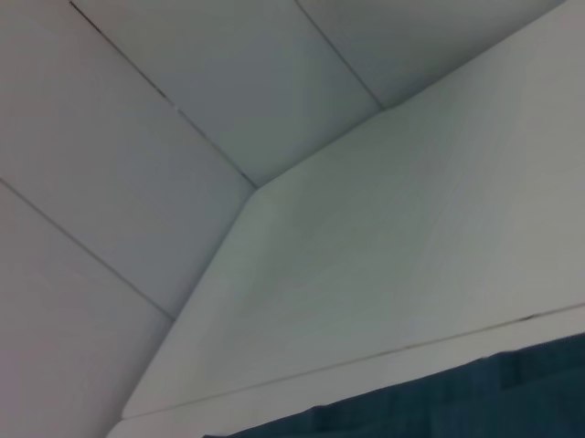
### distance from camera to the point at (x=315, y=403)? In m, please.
0.525 m

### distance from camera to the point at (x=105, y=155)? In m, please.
1.030 m

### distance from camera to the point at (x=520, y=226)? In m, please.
0.495 m

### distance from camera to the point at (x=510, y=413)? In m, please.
0.362 m

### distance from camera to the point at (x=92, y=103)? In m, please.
1.029 m

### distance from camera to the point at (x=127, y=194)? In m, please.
1.043 m

